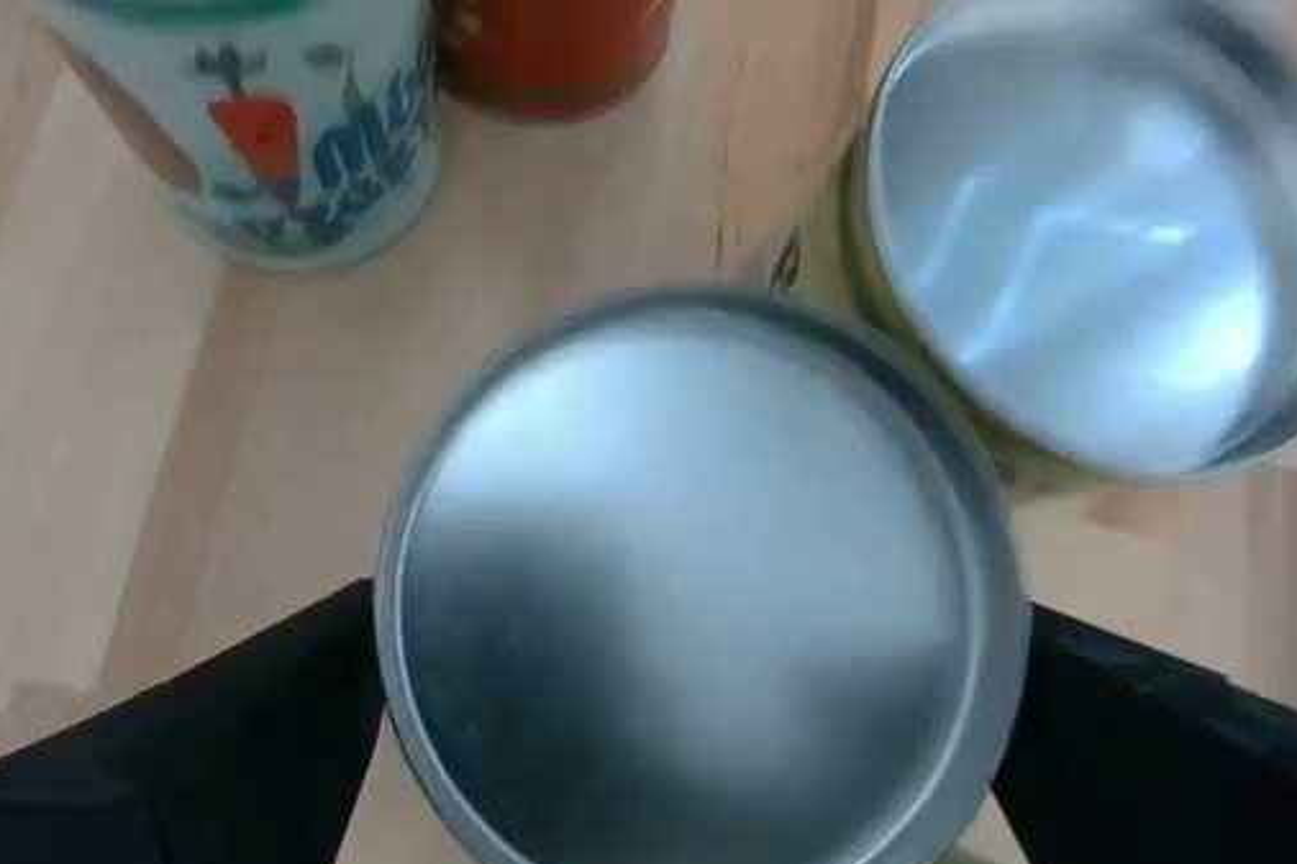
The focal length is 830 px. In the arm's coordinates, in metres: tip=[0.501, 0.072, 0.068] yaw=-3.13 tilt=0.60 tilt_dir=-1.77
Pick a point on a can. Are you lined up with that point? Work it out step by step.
Can: at (265, 93)
Going straight down, the gripper lands at: (681, 606)
Error right in the image ≈ -0.060 m
Error up in the image ≈ 0.075 m
Image right, in the arm's axes = (cos(yaw), sin(yaw)) = (cos(-3.13), sin(-3.13)) = (-1.000, -0.012)
Image up, in the arm's axes = (-sin(yaw), cos(yaw)) = (0.012, -1.000)
Move = error right × image right + error up × image up = -0.060 × (-1.000, -0.012) + 0.075 × (0.012, -1.000) = (0.061, -0.074) m
New position = tip + move = (0.501, 0.072) + (0.061, -0.074) = (0.562, -0.002) m
Length of the move = √(0.061² + (-0.074)²) = 0.096 m
Lined up (within 0.02 m)? 0.096 ≥ 0.02, so no
